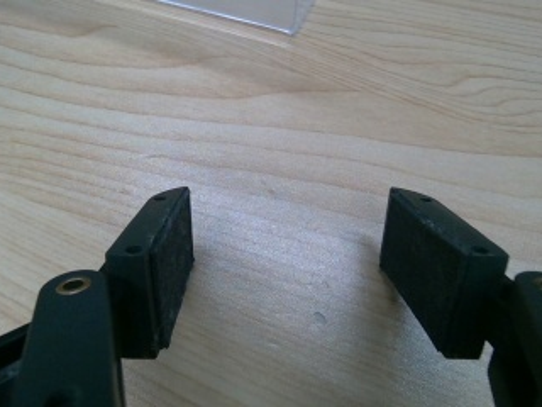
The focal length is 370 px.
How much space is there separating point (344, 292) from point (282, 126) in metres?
0.063

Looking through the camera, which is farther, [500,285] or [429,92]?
[429,92]

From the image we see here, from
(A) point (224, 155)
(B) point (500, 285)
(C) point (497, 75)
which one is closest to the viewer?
(B) point (500, 285)

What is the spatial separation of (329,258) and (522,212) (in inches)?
2.57

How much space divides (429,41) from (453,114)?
4.1 centimetres

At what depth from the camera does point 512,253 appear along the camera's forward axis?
0.369 feet

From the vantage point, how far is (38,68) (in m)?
0.145

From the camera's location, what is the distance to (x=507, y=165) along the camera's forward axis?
5.07 inches

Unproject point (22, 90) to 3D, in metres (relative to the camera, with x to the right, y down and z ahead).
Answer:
(-0.097, -0.044, 0.139)

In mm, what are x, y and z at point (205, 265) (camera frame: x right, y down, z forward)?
(-19, 18, 108)

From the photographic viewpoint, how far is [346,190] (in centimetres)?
12.2

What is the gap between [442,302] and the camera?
7.2cm

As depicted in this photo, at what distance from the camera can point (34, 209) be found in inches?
4.52

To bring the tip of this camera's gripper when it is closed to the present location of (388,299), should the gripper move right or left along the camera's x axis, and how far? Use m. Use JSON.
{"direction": "right", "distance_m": 0.028}

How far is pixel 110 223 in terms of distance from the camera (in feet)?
0.372

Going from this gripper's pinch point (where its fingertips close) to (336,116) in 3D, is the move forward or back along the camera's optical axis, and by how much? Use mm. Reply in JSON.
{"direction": "forward", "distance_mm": 25}

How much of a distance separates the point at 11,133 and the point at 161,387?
105 mm

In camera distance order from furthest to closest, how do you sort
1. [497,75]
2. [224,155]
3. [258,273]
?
1. [497,75]
2. [224,155]
3. [258,273]

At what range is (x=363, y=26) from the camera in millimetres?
163

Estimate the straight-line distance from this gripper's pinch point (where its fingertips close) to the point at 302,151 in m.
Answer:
0.030

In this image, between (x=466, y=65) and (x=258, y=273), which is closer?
(x=258, y=273)

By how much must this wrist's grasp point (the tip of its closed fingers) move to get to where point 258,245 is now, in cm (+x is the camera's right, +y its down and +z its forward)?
(-0.9, 0.6, -0.1)

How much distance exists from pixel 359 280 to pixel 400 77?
88 millimetres

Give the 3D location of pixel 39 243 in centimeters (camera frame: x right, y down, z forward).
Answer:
(-7.0, 1.2, 10.9)

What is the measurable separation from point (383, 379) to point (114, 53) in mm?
153

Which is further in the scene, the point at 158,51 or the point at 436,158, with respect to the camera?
the point at 158,51

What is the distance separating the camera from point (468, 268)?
2.59 inches
